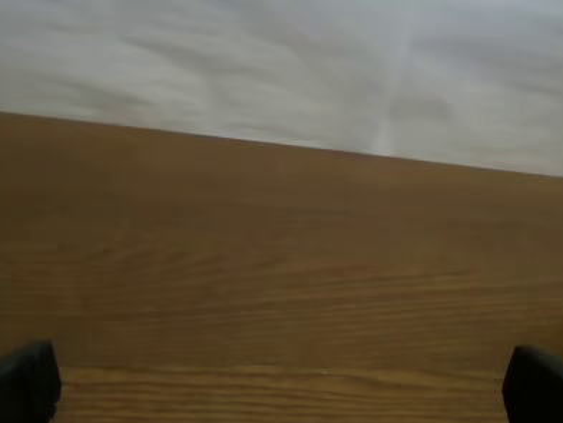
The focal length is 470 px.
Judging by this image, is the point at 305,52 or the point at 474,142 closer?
the point at 305,52

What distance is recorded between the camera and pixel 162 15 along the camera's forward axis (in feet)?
1.780

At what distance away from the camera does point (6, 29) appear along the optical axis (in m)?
0.528

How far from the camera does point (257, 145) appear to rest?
2.070 ft

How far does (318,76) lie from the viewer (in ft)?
1.988

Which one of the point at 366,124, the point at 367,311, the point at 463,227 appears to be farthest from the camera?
the point at 366,124

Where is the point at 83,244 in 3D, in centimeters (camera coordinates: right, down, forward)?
(-16.7, 2.8, 39.0)

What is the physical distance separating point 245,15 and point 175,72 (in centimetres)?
11.3

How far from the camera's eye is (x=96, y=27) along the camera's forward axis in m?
0.541

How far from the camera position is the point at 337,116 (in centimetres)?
64.0

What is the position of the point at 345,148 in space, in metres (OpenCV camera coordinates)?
(0.093, -0.091, 0.669)

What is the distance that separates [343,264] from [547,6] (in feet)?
1.486

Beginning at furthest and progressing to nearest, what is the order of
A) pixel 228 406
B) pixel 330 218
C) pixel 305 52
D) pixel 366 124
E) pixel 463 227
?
pixel 366 124, pixel 305 52, pixel 463 227, pixel 330 218, pixel 228 406

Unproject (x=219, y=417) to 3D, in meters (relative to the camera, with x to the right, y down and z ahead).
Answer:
(-0.037, 0.123, 0.279)

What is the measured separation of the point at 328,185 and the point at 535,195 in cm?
31.6

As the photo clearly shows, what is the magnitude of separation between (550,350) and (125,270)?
1.163 ft

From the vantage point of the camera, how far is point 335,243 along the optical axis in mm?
462

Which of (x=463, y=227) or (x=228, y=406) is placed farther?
(x=463, y=227)

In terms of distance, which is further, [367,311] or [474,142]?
[474,142]

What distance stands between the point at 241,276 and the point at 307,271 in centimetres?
6.0

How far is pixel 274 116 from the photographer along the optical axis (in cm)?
62.9

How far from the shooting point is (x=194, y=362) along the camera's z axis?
309 mm

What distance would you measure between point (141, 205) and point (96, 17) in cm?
24.9
